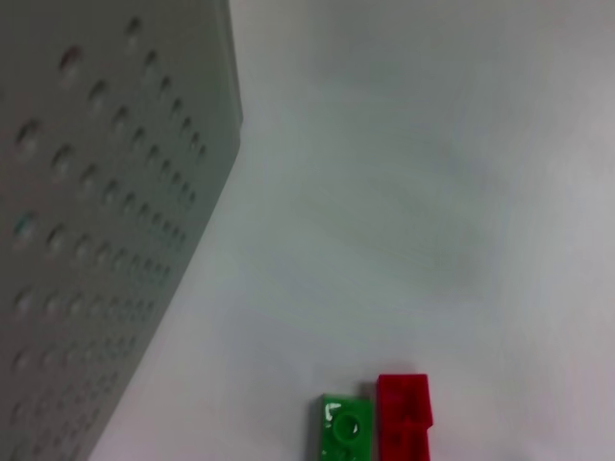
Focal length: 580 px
Input: I want to know how far the spot at pixel (37, 237) is from the camera. In meters, please.
Output: approx. 0.081 m
Input: I want to know how far the spot at pixel (511, 24) is from the camera. In meters, please.
Output: approx. 0.203 m
Input: I want to know how far the spot at pixel (321, 382) is from the camera. In meters, please.
Output: approx. 0.187 m
